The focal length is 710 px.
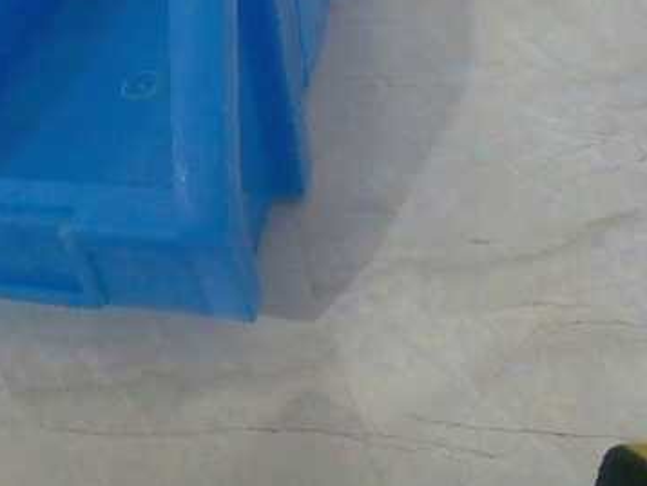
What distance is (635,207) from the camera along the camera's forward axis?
21.3cm

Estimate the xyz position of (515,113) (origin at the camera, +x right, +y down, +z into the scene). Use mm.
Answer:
(62, -43, 242)

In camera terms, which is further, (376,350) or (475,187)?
(475,187)

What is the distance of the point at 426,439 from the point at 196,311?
63mm

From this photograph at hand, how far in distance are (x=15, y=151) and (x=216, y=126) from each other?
0.146 meters

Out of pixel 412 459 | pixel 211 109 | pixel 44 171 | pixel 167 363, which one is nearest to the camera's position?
pixel 211 109

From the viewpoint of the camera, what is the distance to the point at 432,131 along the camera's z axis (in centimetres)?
24.1

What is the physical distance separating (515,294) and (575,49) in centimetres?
10.7

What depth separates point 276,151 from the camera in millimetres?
207

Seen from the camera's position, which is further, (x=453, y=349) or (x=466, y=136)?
(x=466, y=136)

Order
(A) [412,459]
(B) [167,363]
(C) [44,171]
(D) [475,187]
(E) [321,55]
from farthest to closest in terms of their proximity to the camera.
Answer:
(E) [321,55] → (C) [44,171] → (D) [475,187] → (B) [167,363] → (A) [412,459]

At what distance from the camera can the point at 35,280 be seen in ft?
0.587

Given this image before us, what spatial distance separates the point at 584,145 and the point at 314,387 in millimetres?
115

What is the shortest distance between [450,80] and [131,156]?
0.116m

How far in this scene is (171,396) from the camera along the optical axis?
0.188m

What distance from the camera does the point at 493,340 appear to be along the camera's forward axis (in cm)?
19.1

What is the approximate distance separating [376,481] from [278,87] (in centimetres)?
10.0

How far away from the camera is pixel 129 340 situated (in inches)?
7.87

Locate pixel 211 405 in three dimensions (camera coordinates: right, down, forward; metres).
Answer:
(-0.030, 0.042, 0.185)

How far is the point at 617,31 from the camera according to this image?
262 millimetres

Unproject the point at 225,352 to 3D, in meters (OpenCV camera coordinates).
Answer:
(-0.027, 0.030, 0.195)

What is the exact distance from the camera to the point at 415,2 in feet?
0.947
